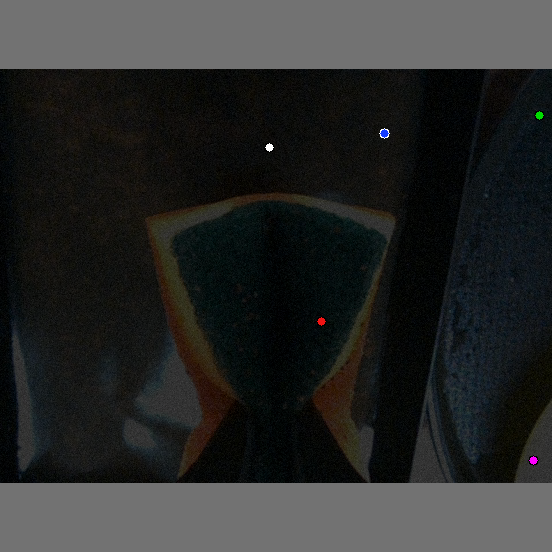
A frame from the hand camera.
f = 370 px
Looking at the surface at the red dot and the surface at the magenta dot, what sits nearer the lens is the surface at the red dot.
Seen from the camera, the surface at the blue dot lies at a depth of 16.1 cm.
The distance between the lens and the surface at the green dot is 16.2 cm.
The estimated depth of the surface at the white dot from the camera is 16.0 cm.
